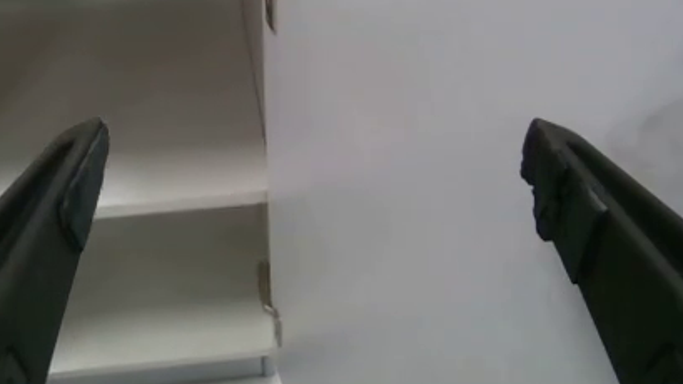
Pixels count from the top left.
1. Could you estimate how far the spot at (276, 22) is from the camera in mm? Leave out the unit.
368
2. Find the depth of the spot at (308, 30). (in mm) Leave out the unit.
312
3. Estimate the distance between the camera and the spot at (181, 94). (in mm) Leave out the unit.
623
